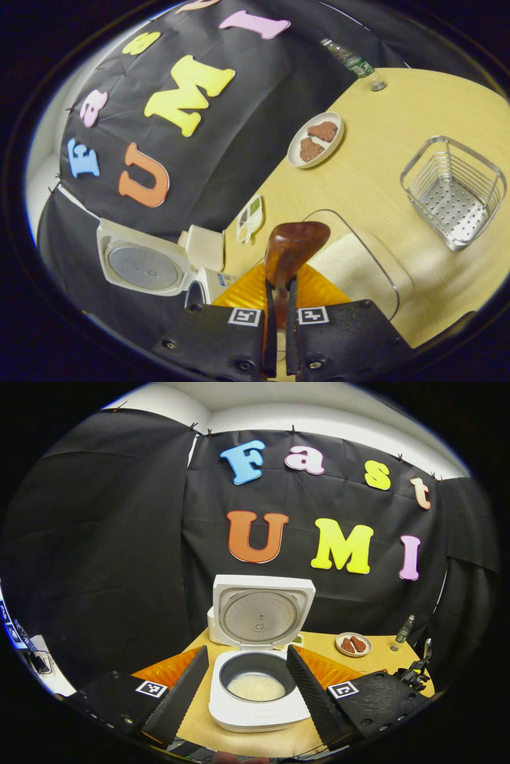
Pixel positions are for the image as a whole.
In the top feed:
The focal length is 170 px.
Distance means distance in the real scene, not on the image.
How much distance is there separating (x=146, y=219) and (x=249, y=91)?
2.988ft

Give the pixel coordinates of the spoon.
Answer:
(290,249)

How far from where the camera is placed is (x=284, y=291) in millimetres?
95

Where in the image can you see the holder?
(452, 191)

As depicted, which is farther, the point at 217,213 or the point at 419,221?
the point at 217,213

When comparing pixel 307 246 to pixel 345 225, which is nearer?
pixel 307 246

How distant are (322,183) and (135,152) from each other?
0.84m

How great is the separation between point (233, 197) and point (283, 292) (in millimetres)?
702

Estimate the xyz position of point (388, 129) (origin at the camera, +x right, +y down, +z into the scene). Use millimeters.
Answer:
(263, -149, 245)

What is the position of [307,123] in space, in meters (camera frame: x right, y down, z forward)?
(0.166, -0.257, 0.506)

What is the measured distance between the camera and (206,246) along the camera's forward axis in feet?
2.07

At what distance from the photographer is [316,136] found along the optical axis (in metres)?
0.46

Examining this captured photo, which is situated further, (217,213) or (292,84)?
(217,213)

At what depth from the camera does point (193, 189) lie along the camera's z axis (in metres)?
0.77

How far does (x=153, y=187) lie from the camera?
2.476ft

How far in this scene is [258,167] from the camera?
0.71 metres

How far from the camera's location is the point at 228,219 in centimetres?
84.7

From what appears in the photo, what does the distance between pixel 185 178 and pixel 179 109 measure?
1.155ft

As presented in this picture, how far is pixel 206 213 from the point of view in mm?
828
